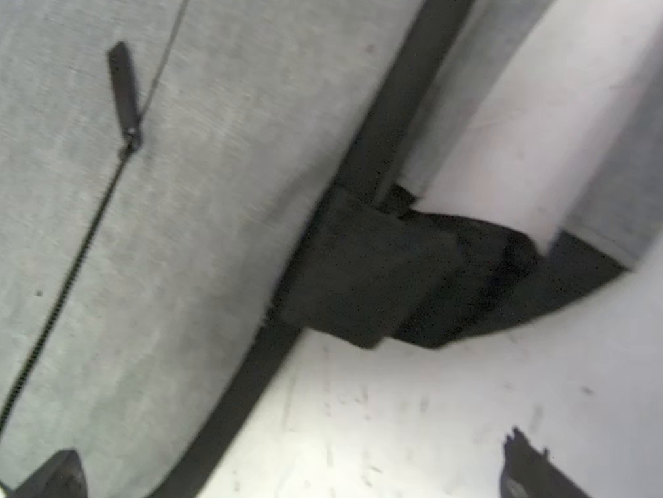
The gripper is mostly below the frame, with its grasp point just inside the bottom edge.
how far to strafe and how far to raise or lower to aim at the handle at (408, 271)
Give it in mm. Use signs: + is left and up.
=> -29, +29
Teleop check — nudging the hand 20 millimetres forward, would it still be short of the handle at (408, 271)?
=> yes
